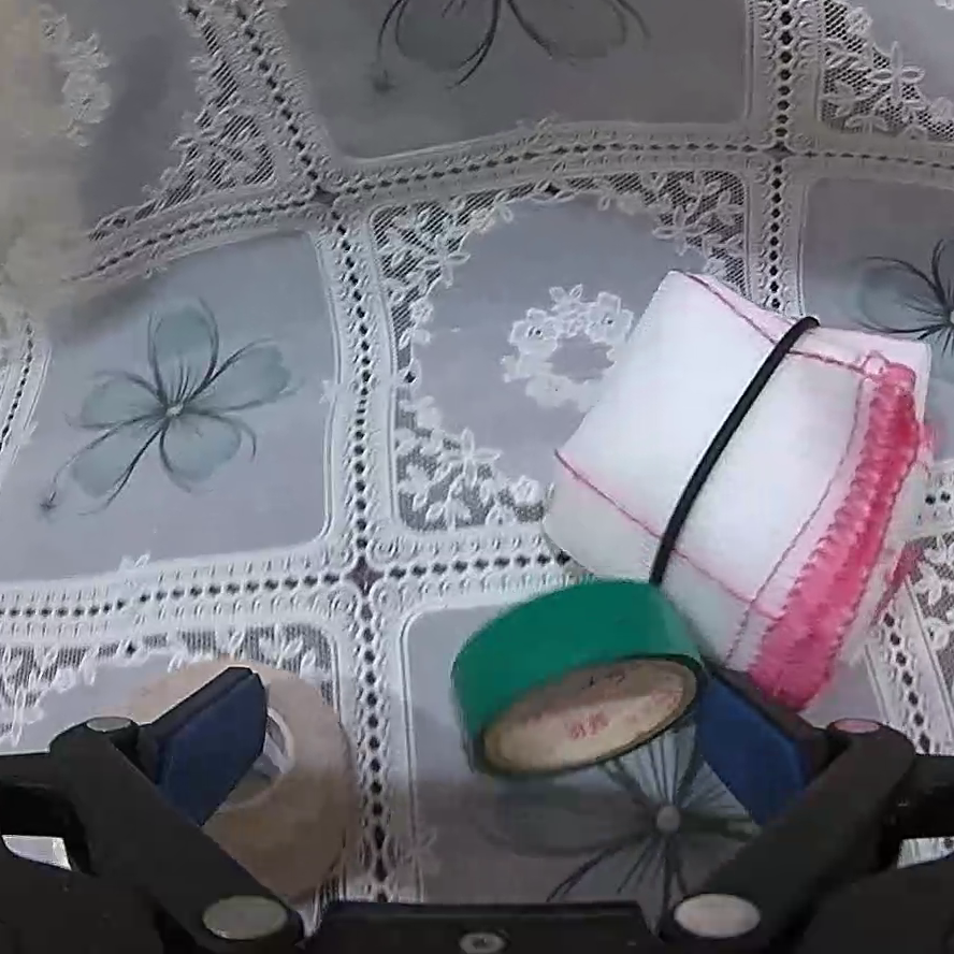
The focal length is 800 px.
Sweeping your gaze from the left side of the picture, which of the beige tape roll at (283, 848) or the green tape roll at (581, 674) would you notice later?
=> the green tape roll
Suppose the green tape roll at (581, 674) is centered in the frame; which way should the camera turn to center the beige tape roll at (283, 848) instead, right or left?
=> left
